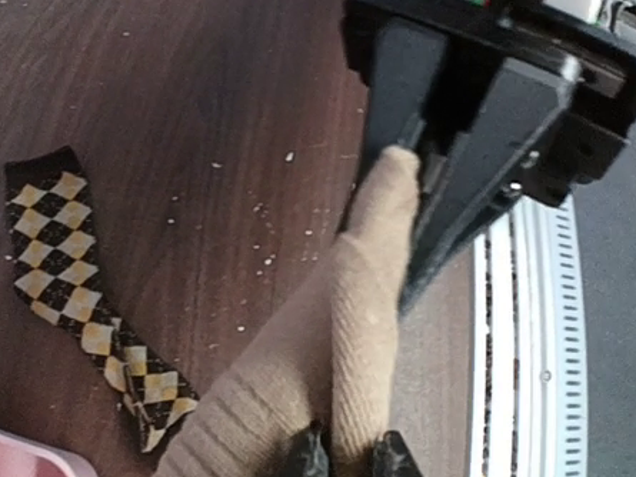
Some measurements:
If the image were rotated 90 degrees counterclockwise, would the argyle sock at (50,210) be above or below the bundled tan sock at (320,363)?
below
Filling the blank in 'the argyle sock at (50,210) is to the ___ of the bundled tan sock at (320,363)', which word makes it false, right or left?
right
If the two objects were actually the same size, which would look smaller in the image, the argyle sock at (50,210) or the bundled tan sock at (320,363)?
the argyle sock
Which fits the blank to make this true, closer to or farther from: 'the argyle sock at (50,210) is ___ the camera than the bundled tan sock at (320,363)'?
farther from
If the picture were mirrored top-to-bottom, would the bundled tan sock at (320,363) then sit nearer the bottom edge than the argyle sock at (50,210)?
no
